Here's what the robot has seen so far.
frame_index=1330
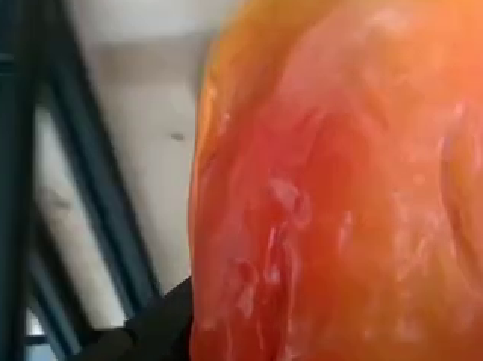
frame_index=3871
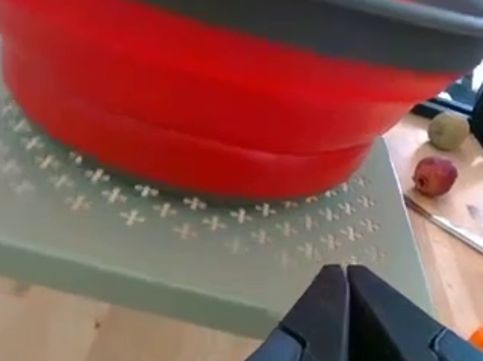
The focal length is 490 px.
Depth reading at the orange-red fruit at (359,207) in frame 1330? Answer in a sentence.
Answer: The estimated depth of the orange-red fruit at (359,207) in frame 1330 from the camera is 7 centimetres.
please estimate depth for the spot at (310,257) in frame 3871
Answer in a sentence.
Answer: The depth of the spot at (310,257) in frame 3871 is 16 centimetres.
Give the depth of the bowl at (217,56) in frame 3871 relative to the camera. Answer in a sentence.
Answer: Along the camera's viewing axis, the bowl at (217,56) in frame 3871 is 11 centimetres out.
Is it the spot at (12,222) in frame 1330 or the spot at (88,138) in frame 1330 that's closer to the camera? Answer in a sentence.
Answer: Comparing the spot at (12,222) in frame 1330 with the spot at (88,138) in frame 1330, the nearer to the camera is the spot at (12,222) in frame 1330.
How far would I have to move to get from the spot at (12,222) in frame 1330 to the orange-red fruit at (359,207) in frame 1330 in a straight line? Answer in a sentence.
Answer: Taking depth into account, the spot at (12,222) in frame 1330 and the orange-red fruit at (359,207) in frame 1330 are 16 centimetres apart.
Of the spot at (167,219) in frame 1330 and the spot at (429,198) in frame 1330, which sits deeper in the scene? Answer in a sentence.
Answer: Of the spot at (167,219) in frame 1330 and the spot at (429,198) in frame 1330, the camera is farther from the spot at (167,219) in frame 1330.
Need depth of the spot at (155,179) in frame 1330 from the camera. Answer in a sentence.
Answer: Looking through the camera, the spot at (155,179) in frame 1330 is about 29 centimetres away.
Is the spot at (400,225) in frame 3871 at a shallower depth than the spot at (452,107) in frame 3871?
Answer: yes
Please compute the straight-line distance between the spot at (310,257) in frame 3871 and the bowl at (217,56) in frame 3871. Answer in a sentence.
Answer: The vector from the spot at (310,257) in frame 3871 to the bowl at (217,56) in frame 3871 has a length of 8 centimetres.
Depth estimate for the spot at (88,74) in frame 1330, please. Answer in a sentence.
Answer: The z-distance from the camera to the spot at (88,74) in frame 1330 is 26 centimetres.
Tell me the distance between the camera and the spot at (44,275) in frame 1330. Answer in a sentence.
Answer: The camera sees the spot at (44,275) in frame 1330 at a depth of 31 centimetres.
